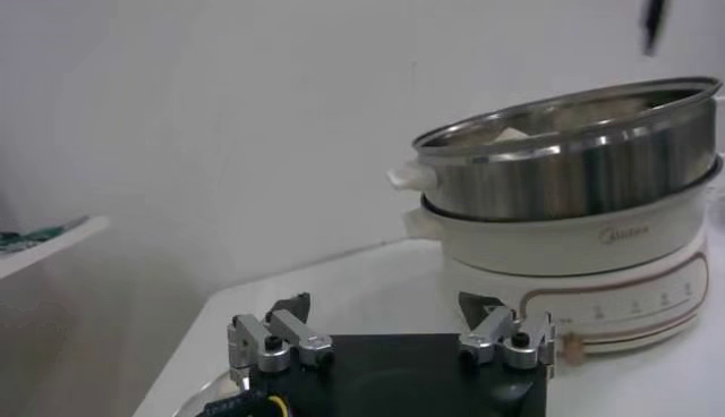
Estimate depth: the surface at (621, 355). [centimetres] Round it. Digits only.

34

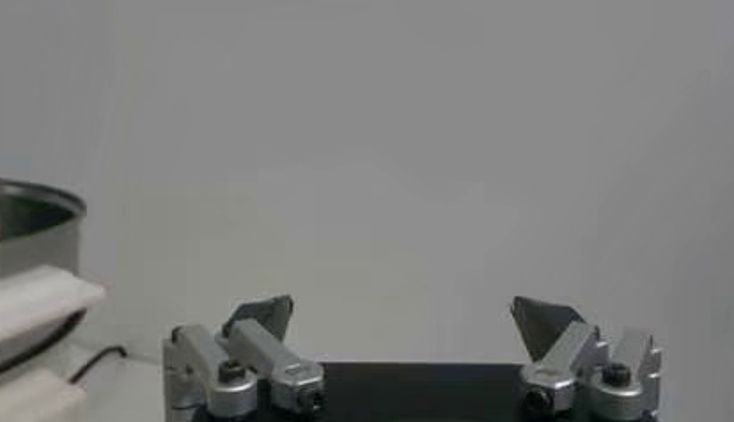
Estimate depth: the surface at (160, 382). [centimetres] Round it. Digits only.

62

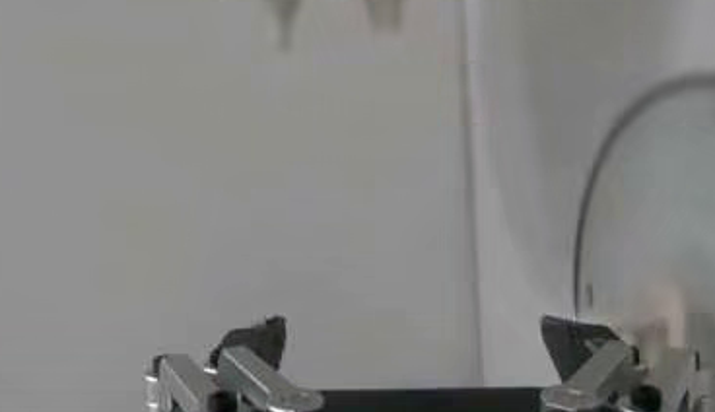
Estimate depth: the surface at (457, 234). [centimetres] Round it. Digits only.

71

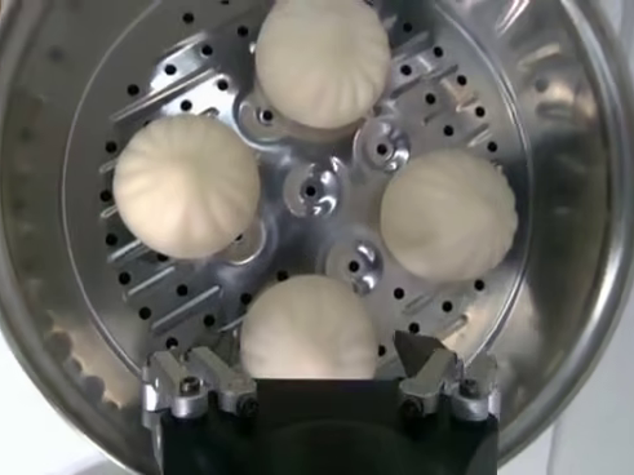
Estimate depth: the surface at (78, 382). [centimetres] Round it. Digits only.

17

